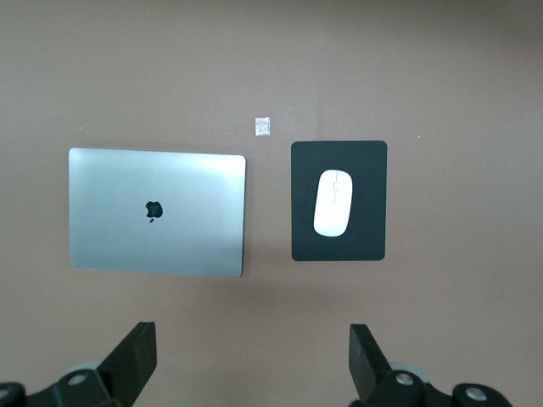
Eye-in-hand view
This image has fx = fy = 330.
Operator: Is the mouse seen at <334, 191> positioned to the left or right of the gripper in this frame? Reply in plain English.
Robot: The answer is right.
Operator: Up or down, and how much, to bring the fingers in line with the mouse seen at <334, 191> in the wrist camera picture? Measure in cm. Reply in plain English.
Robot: About 5.4 cm up.
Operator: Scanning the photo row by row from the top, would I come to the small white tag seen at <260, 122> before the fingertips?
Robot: Yes.
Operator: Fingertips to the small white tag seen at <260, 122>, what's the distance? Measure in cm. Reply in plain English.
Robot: About 44.3 cm from the small white tag seen at <260, 122>.
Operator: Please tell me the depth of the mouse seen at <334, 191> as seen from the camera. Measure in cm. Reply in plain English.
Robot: 56.5 cm.
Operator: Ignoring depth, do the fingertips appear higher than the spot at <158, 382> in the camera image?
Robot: Yes.
